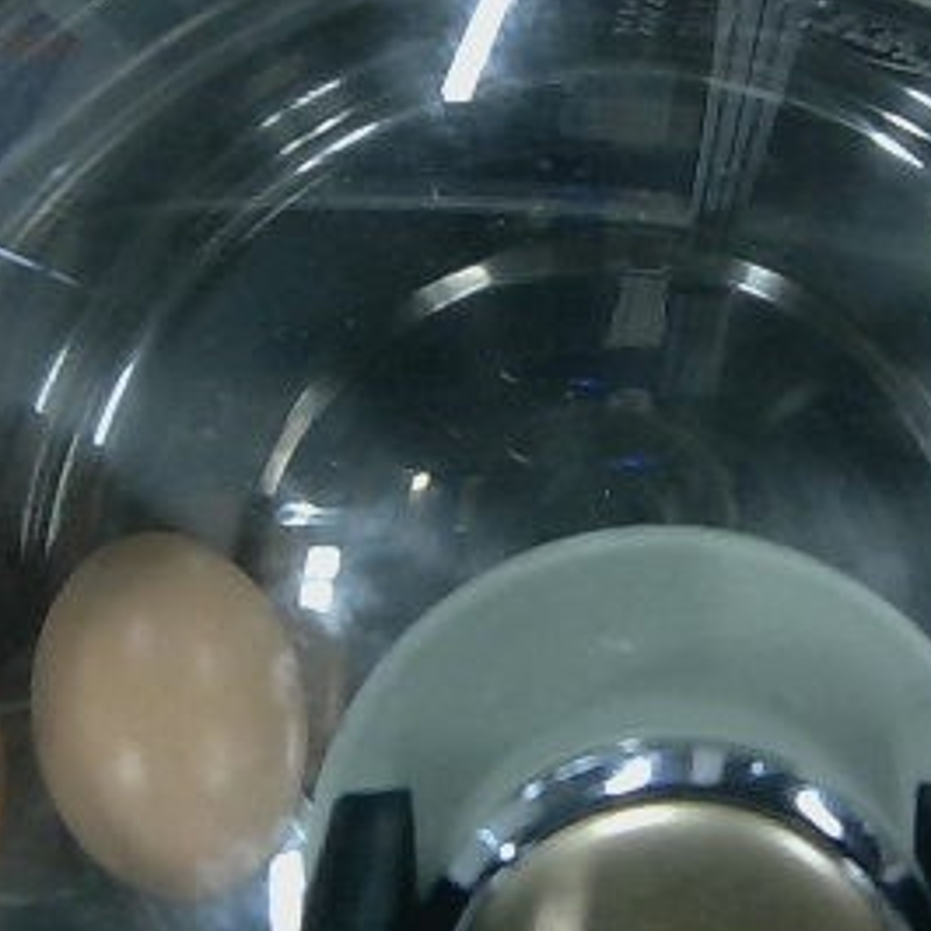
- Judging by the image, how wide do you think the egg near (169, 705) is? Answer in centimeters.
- approximately 3.7 centimeters
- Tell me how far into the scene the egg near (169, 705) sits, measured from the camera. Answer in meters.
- approximately 0.225 meters
